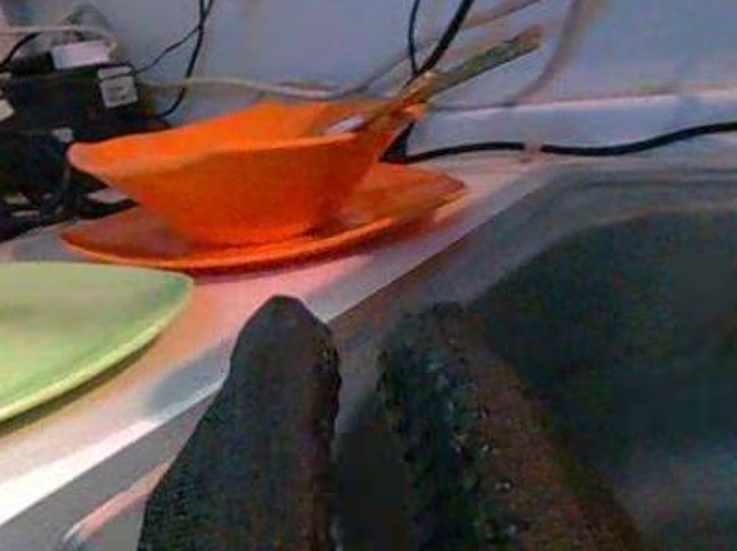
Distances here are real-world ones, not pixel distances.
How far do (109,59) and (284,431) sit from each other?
70.6cm

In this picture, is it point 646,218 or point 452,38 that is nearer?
point 646,218

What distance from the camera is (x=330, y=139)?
1.129 feet

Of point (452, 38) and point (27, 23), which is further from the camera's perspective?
point (27, 23)

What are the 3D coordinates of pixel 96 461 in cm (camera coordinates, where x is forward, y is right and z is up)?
(20.8, -7.8, -5.4)

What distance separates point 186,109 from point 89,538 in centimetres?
59.2

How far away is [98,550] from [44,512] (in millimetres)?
25

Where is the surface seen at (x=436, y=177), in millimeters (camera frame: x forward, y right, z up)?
(434, 38, 57)

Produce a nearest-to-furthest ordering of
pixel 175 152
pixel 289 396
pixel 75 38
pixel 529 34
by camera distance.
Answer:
1. pixel 289 396
2. pixel 529 34
3. pixel 175 152
4. pixel 75 38

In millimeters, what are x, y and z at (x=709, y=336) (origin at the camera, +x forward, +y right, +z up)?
(409, 181, -32)

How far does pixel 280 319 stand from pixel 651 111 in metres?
0.463

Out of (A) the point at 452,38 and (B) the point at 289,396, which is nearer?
(B) the point at 289,396

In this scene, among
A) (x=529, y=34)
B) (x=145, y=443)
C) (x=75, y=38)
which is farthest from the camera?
(x=75, y=38)

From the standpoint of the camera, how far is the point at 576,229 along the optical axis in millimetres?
389

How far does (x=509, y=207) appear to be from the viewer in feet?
1.409

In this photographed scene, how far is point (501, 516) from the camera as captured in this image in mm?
63

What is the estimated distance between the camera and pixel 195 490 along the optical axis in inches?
2.57

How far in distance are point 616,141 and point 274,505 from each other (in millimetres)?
497

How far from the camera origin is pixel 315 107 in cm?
48.7

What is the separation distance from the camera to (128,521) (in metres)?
0.178

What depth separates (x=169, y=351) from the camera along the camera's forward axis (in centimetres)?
28.0

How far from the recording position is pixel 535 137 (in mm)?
540

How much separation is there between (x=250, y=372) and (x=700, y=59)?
0.476 metres
